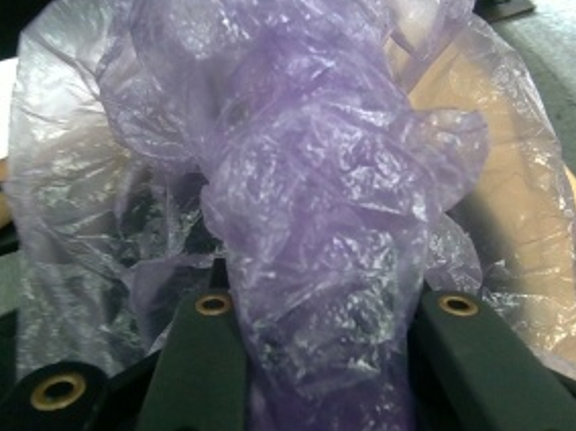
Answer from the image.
Query: So how far away from us is pixel (257, 340) in this picture, in inches? Digits only.
Result: 2.9
Query: Which has the larger depth value, pixel (7, 277) or pixel (379, 389)?
Result: pixel (7, 277)
Query: Estimate the camera's range to pixel (318, 281). I need it in inches. Digits only.
Result: 3.0
Query: I need to know which of pixel (294, 281) and pixel (41, 421) is farther from the camera.
Result: pixel (294, 281)
Query: If you measured straight from pixel (41, 421) to pixel (379, 389) with a ruler, what would you get, in inches? Digits only.
Result: 2.0
Query: At what distance from the camera does pixel (51, 401) appear, in inches? Digits only.
Result: 2.3
Query: Using depth, how far is pixel (257, 340) from pixel (318, 281), in inches? Digits only.
Result: 0.6
